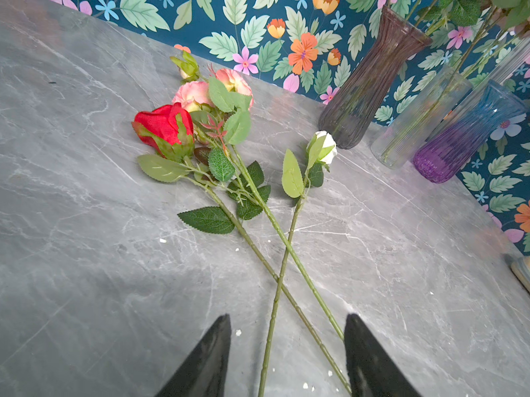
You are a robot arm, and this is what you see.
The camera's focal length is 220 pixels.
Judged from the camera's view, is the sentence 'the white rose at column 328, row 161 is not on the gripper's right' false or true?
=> false
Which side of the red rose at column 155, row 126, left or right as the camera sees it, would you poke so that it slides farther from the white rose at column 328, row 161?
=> right
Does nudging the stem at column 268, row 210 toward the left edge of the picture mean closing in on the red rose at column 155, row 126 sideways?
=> yes
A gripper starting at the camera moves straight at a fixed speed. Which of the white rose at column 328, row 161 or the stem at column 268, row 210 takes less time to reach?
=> the stem
